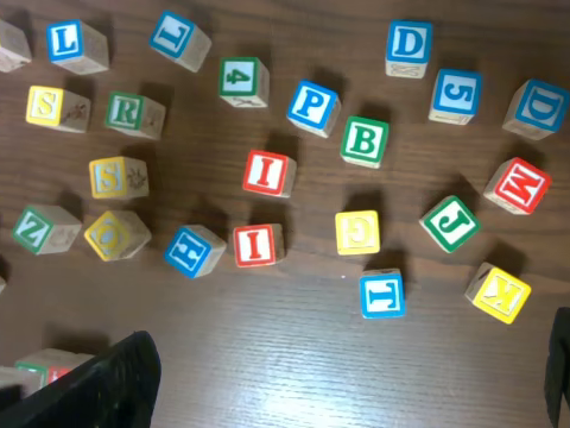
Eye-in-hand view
Prompt: Which way do you shift the gripper sideways to narrow the gap between it and the yellow-faced cube @ (358,225)?
Response: Right.

Prompt: What camera-frame translation would place the yellow-faced cube @ (358,225) exactly where the green-edged cube @ (365,137) is (left/right, up/down, forward/back)? [millimeters]
Response: 5 millimeters right, then 63 millimeters up, then 0 millimeters forward.

